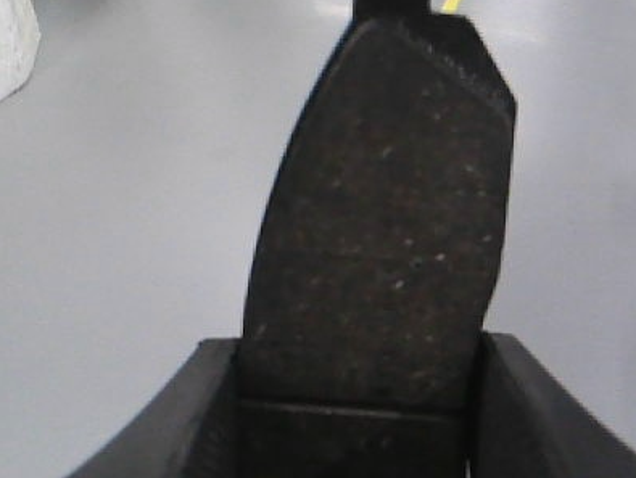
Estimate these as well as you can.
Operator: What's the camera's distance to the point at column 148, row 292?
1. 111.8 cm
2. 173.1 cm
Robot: 2
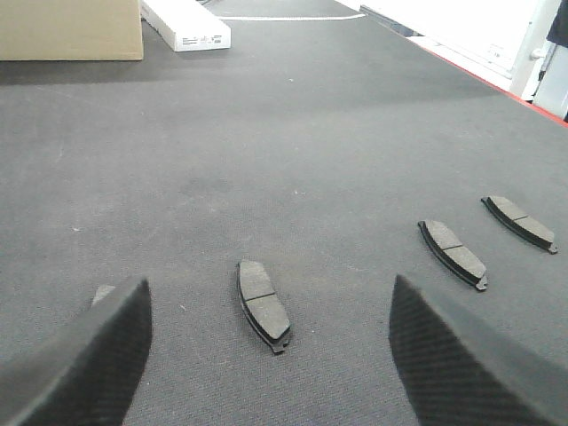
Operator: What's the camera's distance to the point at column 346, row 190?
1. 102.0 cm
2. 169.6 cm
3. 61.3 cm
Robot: 3
